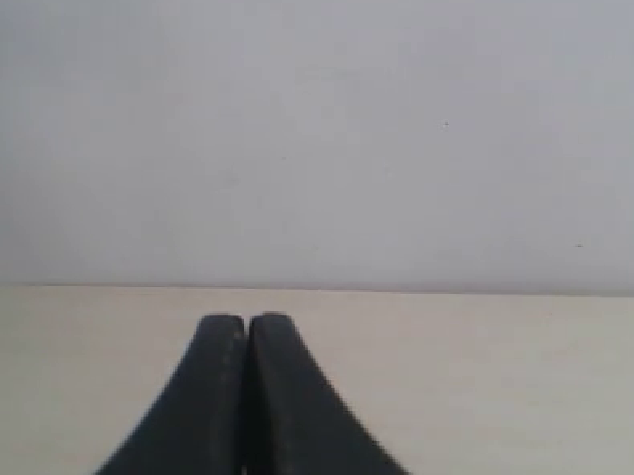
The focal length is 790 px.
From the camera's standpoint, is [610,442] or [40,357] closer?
[610,442]

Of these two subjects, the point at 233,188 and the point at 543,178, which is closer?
the point at 543,178

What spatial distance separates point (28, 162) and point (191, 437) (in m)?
0.87

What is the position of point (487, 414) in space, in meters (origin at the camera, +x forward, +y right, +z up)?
(0.590, 0.118, -0.123)

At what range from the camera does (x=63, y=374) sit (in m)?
0.75

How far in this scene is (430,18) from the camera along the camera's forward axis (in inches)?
26.06

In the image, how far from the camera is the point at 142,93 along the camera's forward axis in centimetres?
79.1

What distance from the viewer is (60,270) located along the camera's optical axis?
95.0 cm

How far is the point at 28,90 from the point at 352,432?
2.740ft

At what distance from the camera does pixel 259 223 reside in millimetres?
816

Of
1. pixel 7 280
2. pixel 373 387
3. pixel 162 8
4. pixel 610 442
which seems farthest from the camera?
pixel 7 280

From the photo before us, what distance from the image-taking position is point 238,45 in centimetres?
73.1

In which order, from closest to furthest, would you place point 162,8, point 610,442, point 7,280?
1. point 610,442
2. point 162,8
3. point 7,280

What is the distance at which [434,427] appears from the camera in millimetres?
585

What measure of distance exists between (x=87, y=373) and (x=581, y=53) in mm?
516

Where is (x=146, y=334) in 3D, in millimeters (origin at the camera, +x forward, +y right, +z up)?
(796, -170, -97)

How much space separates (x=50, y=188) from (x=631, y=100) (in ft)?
2.00

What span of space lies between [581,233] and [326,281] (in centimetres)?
24.7

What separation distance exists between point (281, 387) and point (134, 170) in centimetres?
77.5

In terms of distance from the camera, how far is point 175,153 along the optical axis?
2.664ft

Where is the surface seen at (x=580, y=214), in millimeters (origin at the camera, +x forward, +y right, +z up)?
(696, 220, 21)

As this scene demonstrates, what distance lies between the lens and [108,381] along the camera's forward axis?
72.9 cm

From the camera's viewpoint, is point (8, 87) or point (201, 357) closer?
point (201, 357)
